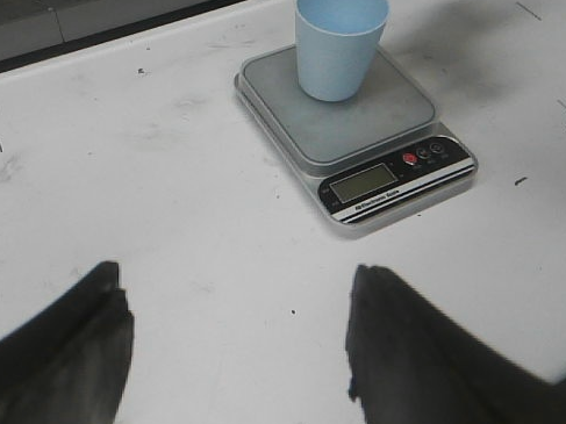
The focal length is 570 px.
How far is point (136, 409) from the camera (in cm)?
37.1
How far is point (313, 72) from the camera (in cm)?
47.8
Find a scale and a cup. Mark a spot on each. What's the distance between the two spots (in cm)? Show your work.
Scale: at (373, 155), depth ≈ 47.9 cm
Cup: at (342, 12), depth ≈ 48.9 cm
Gap across the image ≈ 12.5 cm
Depth gap = 48.9 − 47.9 = 1.0 cm
Straight-line distance = √(gap across the image² + depth gap²) = √(12.5² + 1.0²) = 12.5 cm
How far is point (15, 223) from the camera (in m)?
0.462
